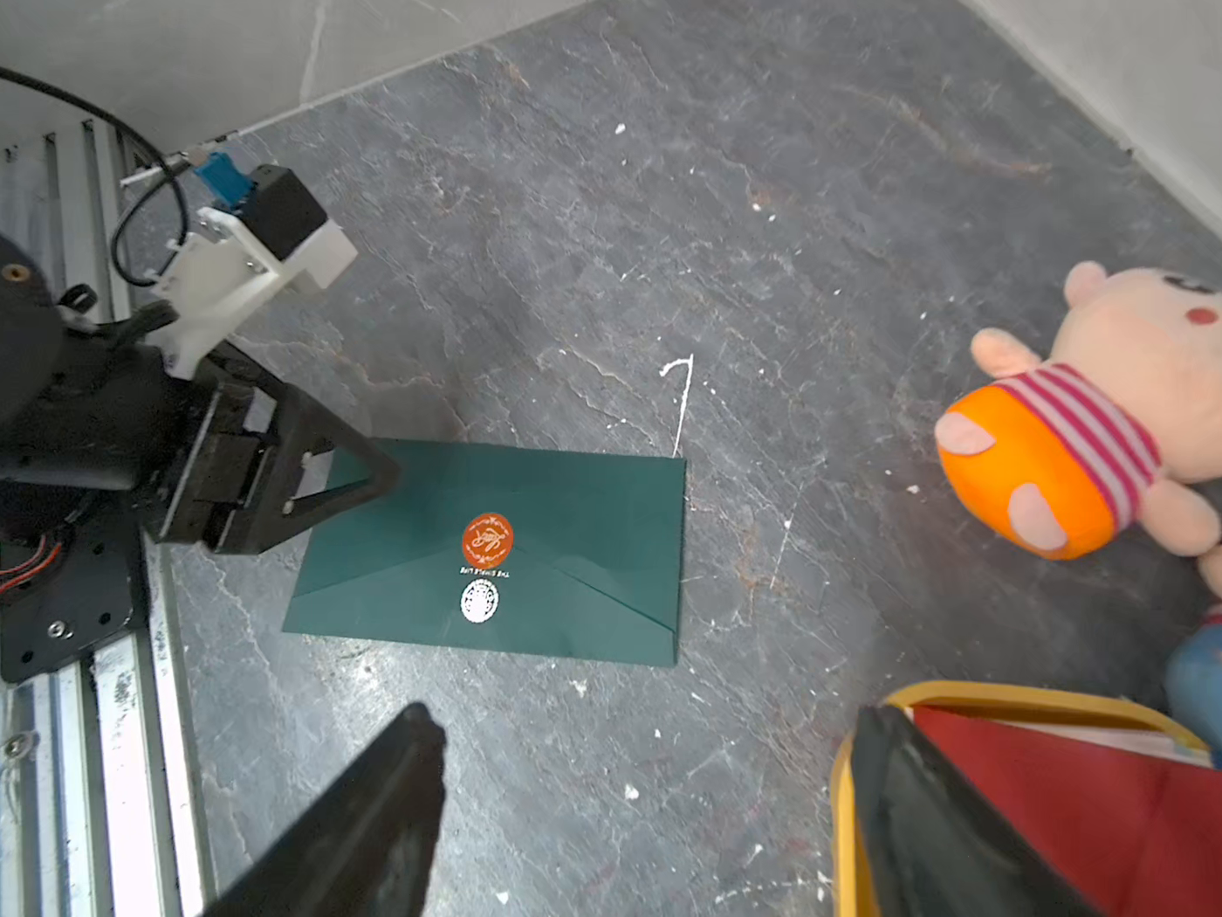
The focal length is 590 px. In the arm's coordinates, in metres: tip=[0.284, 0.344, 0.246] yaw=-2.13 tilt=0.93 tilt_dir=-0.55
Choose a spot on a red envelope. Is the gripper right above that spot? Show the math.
Red envelope: pixel (1123, 814)
Where the gripper would land: (663, 718)
Error right in the picture ≈ 0.174 m
Error up in the picture ≈ -0.027 m
Picture right, in the arm's axes = (cos(yaw), sin(yaw)) = (cos(-2.13), sin(-2.13)) = (-0.531, -0.848)
Picture up, in the arm's axes = (-sin(yaw), cos(yaw)) = (0.848, -0.531)
Move = error right * picture right + error up * picture up = 0.174 * (-0.531, -0.848) + (-0.027) * (0.848, -0.531) = (-0.115, -0.133) m
Goal = tip + move = (0.284, 0.344) + (-0.115, -0.133) = (0.169, 0.211) m
Distance to move = sqrt((-0.115)^2 + (-0.133)^2) = 0.176 m
Lined up (within 0.02 m)? 0.176 >= 0.02, so no
